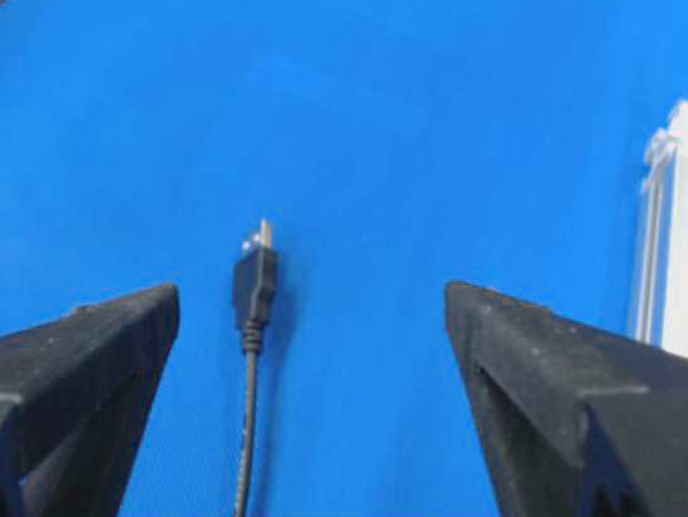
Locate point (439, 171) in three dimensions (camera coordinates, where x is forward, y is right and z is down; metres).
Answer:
(0.311, 0.036, -0.033)

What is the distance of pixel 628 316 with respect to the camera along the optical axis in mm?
286

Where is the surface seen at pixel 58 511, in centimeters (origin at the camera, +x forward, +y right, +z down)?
(11.6, -4.1, 3.6)

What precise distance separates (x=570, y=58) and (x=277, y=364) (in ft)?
0.658

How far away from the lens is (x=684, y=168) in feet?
0.966

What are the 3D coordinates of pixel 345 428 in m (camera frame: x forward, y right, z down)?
(0.248, 0.000, 0.052)

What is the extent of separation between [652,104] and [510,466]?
27.0cm

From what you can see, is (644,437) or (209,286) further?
(209,286)

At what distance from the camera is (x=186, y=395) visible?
245 mm

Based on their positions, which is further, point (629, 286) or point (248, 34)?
point (248, 34)

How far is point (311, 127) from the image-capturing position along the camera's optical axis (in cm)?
31.4

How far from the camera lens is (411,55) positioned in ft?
1.132

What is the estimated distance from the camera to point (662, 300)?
0.264m

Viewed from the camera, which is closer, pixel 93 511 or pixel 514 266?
pixel 93 511

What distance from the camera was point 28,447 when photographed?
9.2cm

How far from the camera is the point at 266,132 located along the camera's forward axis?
30.9 centimetres

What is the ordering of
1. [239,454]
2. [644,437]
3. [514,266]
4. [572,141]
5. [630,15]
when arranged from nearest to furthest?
1. [644,437]
2. [239,454]
3. [514,266]
4. [572,141]
5. [630,15]

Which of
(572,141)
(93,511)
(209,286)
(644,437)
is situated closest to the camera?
(644,437)

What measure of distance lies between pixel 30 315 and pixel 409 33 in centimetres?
19.9

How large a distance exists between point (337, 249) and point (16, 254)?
107mm

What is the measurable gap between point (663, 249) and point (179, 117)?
17.9cm

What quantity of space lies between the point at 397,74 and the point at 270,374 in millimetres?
147

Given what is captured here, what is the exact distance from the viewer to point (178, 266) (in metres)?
0.270
